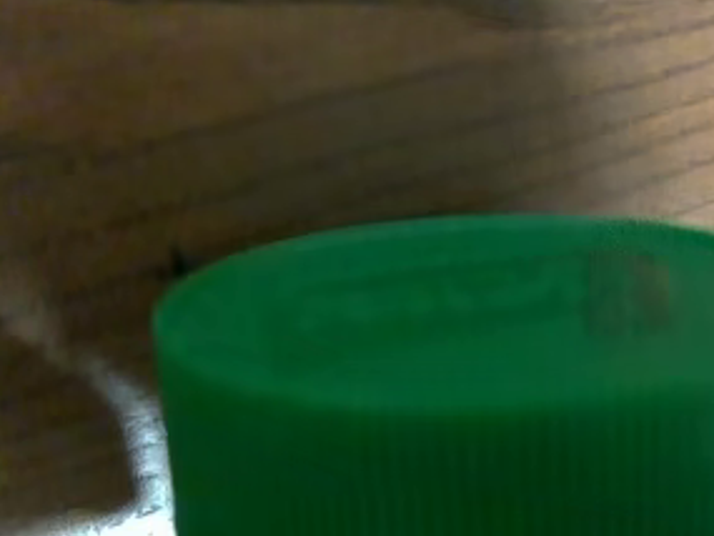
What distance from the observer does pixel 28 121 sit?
0.10m

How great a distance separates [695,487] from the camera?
0.06 metres

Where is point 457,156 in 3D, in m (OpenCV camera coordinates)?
(0.015, -0.016, 0.116)

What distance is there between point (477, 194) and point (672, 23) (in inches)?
1.62

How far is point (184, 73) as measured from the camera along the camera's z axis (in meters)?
0.10

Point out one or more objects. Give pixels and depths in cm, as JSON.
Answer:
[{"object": "green-lidded jar", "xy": [489, 444], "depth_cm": 5.4}]

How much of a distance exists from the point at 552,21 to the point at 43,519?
0.10 metres

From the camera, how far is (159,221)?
0.11m

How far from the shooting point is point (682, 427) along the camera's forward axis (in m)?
0.06

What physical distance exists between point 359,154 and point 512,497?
0.07 metres

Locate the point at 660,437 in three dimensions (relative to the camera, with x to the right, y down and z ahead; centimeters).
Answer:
(2.2, 1.2, 5.5)

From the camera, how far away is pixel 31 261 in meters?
0.10

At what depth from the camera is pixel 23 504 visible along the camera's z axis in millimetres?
109

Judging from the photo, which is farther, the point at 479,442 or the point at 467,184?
the point at 467,184

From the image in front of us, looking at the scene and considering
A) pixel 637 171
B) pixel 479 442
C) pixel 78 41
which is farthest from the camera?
pixel 637 171

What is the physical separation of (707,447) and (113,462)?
0.08m

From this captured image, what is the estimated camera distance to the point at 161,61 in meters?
0.10

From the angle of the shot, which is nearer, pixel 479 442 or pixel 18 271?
pixel 479 442
